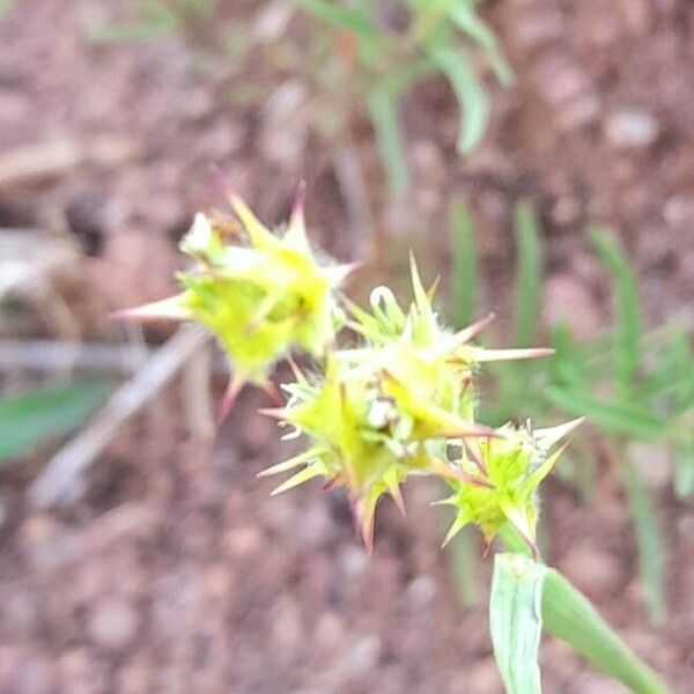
Q: Report the depth value at the spiny bur near 255,293.
1: 10.9 cm
2: 7.7 cm
3: 15.4 cm
4: 21.7 cm
A: 2
Q: what is distance of the cluster of spiny burs near 364,378 to the camera
1: 12.6 cm
2: 7.7 cm
A: 2
Q: Say the depth of the yellow-green bur near 504,487.
1: 16.1 cm
2: 8.2 cm
A: 2
Q: how far is the spiny bur near 255,293 from the yellow-green bur near 504,487 in real life
A: 1.4 cm
Q: Q: distance between the spot at 451,348 and the cluster of spiny burs near 364,378?
A: 0.4 cm
Q: Compute the depth of the spot at 390,325 in camera coordinates.
1: 5.6 cm
2: 11.8 cm
3: 8.1 cm
A: 3
Q: Tell me how far into the scene the spot at 507,518 sits, measured from the camera.
1: 8.3 cm
2: 5.2 cm
A: 1
